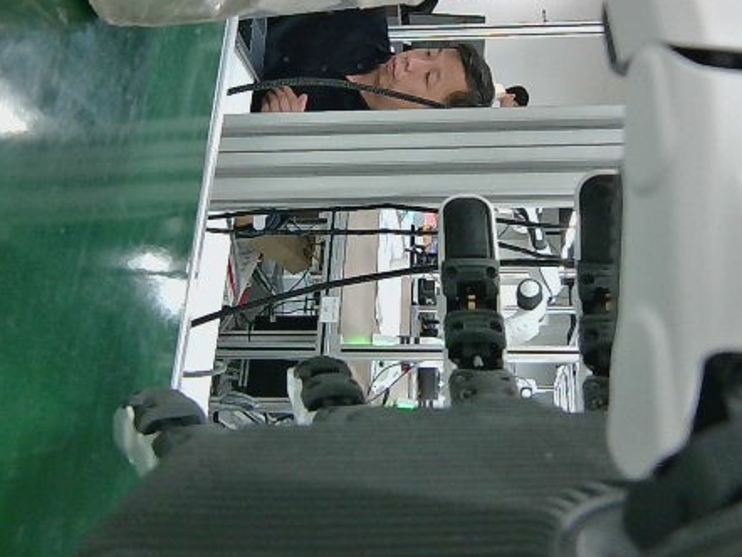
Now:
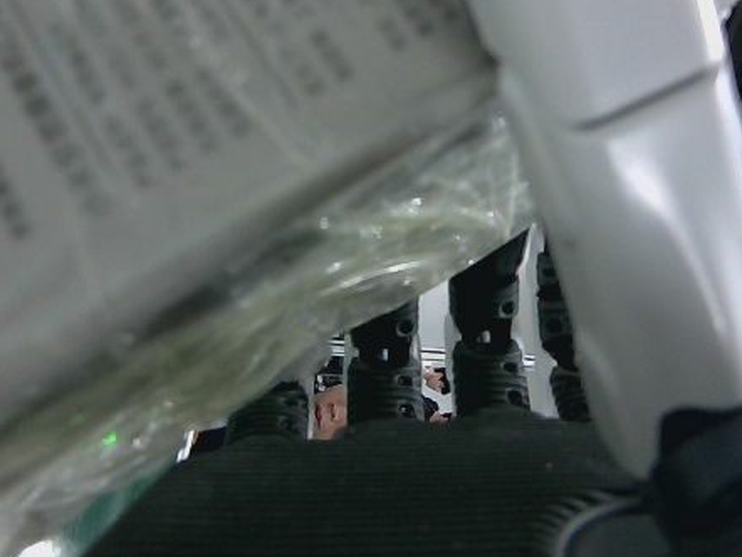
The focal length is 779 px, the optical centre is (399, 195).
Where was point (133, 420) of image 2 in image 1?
out of view
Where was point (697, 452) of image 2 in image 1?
on the gripper
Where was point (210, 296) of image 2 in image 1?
out of view
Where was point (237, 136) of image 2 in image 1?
out of view
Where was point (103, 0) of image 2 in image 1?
out of view
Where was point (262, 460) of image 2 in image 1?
on the gripper
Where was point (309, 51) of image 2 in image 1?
out of view
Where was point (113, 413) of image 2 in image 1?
out of view
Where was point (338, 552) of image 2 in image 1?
on the gripper
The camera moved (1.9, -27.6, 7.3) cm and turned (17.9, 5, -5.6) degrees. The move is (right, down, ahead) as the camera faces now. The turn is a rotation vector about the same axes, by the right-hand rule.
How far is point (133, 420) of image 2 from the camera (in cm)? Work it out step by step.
Match in image 1: out of view, so can't triangulate
Depth by eye ≈ 13.8 cm
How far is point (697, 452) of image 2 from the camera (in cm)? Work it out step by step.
Match in image 1: it moves with the camera, so can't triangulate
Depth by eye ≈ 8.9 cm
